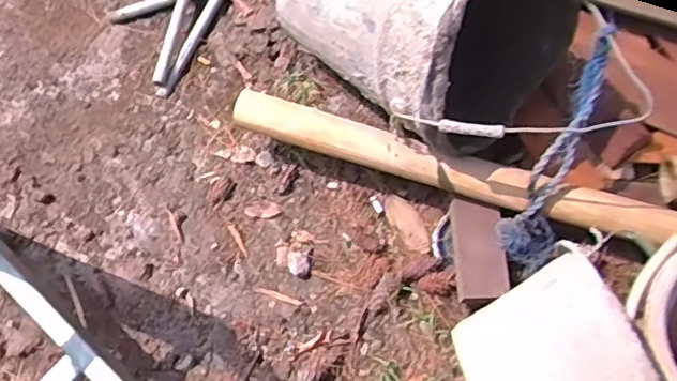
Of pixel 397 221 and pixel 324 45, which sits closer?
pixel 324 45

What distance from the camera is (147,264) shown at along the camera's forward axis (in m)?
0.992

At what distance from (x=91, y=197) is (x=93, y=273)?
0.430 feet

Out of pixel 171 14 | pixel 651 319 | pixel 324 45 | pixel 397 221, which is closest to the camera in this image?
pixel 651 319

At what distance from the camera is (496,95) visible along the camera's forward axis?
984 millimetres

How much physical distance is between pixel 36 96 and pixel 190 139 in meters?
0.296

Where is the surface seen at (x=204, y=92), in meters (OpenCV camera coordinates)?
(-0.232, -0.169, 1.093)

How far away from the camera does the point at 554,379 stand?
0.716 metres

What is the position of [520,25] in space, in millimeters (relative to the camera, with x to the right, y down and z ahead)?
(276, -251, 963)

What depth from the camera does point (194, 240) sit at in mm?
1000

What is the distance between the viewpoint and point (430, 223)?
1.006 m

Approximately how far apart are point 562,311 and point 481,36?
1.546 ft

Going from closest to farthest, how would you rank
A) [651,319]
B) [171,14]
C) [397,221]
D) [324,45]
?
1. [651,319]
2. [324,45]
3. [397,221]
4. [171,14]

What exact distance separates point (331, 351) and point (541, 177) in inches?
15.44

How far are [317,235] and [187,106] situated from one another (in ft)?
1.061

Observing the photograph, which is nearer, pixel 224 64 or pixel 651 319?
pixel 651 319

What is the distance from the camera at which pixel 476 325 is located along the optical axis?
2.739ft

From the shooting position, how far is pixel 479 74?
3.300 feet

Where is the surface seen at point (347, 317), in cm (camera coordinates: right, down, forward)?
(1.4, 19.0, 95.0)

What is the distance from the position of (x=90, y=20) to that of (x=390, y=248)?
0.697m

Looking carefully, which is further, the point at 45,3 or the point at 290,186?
the point at 45,3

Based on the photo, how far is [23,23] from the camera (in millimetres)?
1172

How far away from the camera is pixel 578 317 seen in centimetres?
71.2
